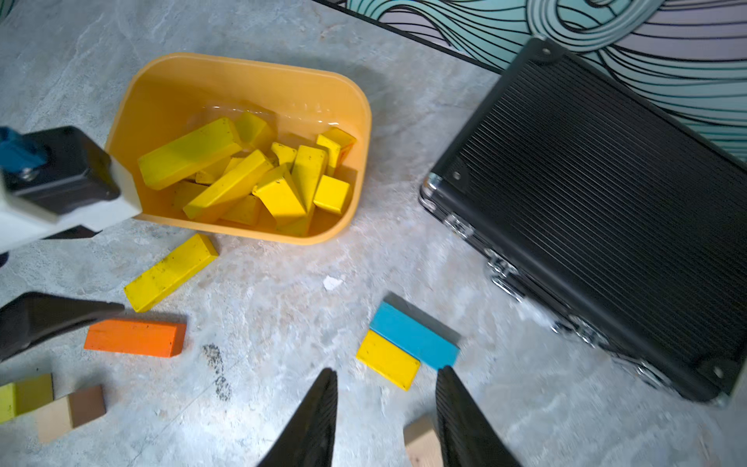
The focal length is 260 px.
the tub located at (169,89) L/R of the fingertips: left
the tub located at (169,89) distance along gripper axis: 27.3 centimeters
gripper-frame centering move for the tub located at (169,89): 24.3 centimeters left / 9.0 centimeters up
